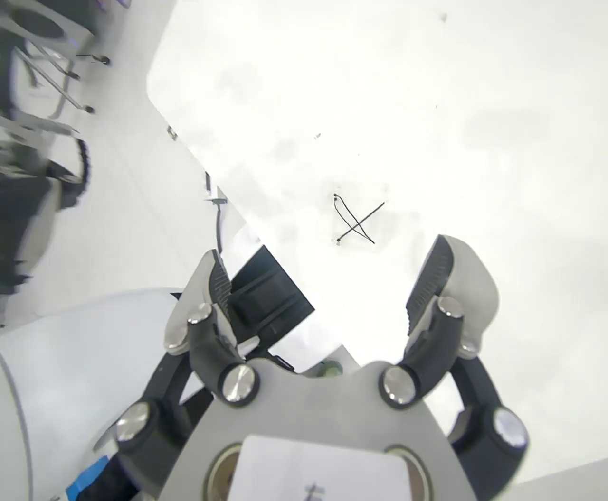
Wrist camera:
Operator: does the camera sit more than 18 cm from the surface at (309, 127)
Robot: Yes
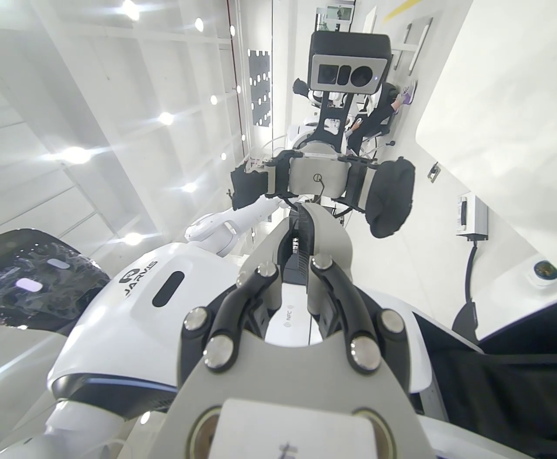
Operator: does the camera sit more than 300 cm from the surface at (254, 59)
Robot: Yes
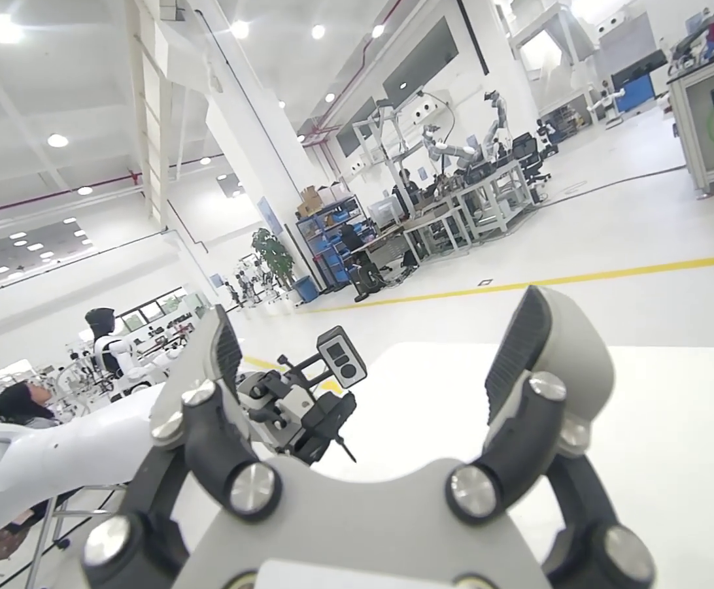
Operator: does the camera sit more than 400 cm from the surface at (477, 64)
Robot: Yes
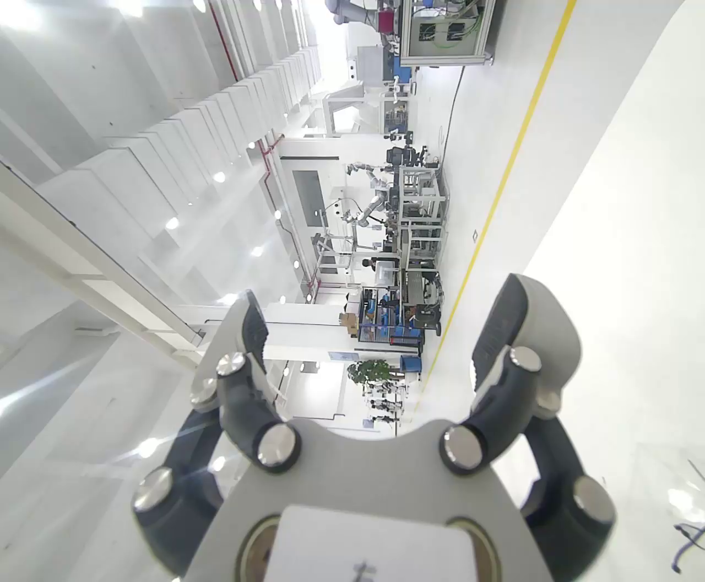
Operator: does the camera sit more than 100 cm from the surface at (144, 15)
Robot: Yes
